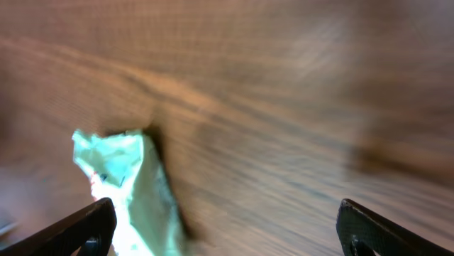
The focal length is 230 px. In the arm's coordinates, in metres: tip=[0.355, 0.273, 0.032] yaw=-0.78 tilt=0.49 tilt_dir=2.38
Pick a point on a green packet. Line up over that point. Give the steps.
Green packet: at (117, 159)
Where the gripper would land: (259, 164)
Gap right in the picture ≈ -0.094 m
Gap up in the picture ≈ -0.016 m (measured parallel to the ground, though from here the point appears above the landing spot)
Picture right, in the arm's axes = (cos(yaw), sin(yaw)) = (cos(-0.78), sin(-0.78)) = (0.711, -0.703)
Picture up, in the arm's axes = (-sin(yaw), cos(yaw)) = (0.703, 0.711)
Move = gap right × picture right + gap up × picture up = -0.094 × (0.711, -0.703) + (-0.016) × (0.703, 0.711) = (-0.078, 0.055) m
Goal = tip + move = (0.355, 0.273) + (-0.078, 0.055) = (0.277, 0.328) m
Length of the move = √((-0.078)² + 0.055²) = 0.095 m
Already lined up (within 0.02 m)? 0.095 ≥ 0.02, so no
